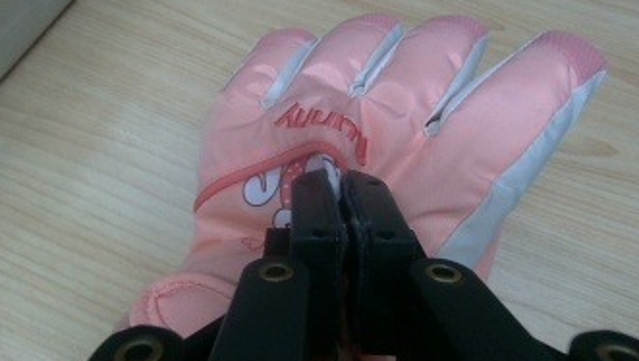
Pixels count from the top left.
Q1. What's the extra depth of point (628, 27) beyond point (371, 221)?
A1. approximately 18 centimeters

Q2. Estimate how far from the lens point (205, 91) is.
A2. approximately 21 centimeters

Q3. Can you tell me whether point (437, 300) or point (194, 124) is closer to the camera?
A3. point (437, 300)

